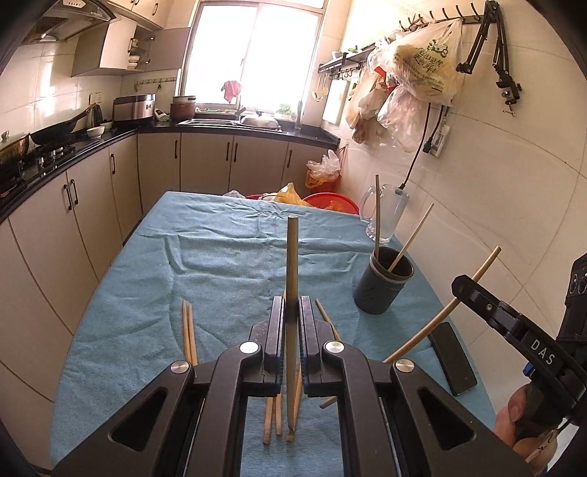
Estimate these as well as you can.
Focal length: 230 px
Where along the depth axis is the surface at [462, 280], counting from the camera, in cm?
Around 13.8 cm.
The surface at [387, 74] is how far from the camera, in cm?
Around 62.9 cm.
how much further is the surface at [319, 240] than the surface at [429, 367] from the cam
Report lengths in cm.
Around 24.2 cm.
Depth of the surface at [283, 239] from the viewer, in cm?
Around 50.8 cm.
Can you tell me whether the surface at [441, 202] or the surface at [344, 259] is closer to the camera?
The surface at [344, 259].
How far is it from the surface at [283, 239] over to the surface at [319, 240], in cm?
Around 9.0 cm.
